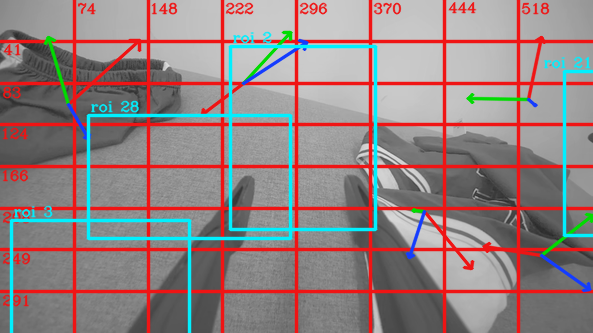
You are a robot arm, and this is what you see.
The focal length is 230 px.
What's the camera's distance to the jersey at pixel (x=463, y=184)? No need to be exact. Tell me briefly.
I'd estimate 25 cm.
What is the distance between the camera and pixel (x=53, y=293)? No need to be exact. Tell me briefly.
It's about 12 cm away.
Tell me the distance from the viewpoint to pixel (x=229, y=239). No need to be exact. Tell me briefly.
Close to 8 cm.
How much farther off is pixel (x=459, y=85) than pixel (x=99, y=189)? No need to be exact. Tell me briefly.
Roughly 39 cm.
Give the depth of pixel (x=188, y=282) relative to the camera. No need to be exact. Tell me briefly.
Roughly 6 cm from the viewpoint.
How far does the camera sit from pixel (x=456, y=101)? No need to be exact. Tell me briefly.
It's 59 cm away.
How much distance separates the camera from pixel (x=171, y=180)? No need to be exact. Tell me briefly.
Its depth is about 19 cm.
